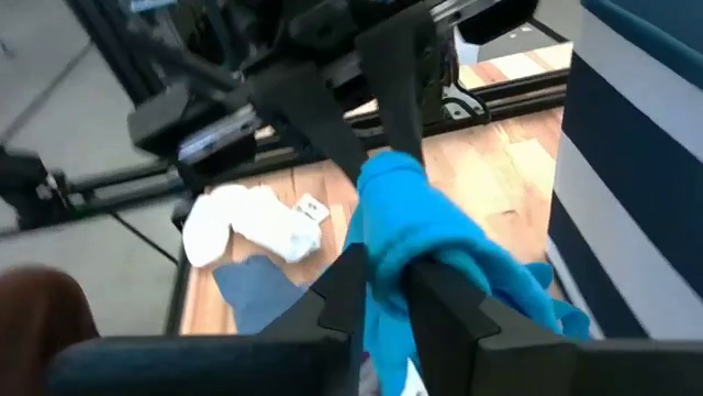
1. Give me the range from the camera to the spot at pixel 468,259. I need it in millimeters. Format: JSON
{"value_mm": 88}
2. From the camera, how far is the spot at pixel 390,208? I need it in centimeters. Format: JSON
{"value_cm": 10.0}
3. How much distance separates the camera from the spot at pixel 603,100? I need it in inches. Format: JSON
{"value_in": 8.6}
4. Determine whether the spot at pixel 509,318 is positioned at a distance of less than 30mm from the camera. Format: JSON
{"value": false}
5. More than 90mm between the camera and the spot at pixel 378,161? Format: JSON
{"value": true}
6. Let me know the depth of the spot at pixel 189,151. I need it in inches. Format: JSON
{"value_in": 6.4}
